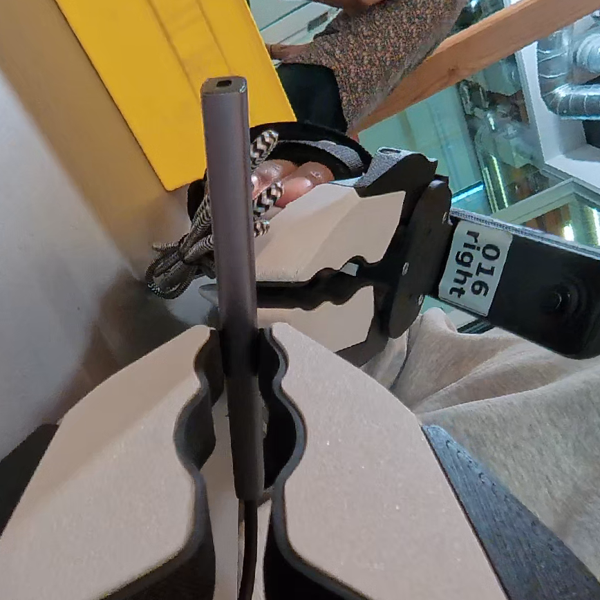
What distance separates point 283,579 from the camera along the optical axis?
0.221 feet

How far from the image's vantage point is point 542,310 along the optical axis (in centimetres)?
25.0

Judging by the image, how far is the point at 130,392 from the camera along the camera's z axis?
98mm

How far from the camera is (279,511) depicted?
75 mm

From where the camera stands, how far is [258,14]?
5174 mm

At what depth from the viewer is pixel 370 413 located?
96 mm

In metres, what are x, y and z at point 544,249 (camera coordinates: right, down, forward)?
(0.102, -0.019, 0.250)

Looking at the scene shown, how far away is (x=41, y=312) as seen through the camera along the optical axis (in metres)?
0.18

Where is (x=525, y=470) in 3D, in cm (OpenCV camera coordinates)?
(13.2, 10.3, 33.3)

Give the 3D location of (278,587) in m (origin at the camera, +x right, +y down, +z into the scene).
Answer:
(-0.003, 0.039, 0.071)

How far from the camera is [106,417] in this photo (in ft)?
0.30

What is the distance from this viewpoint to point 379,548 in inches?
2.76
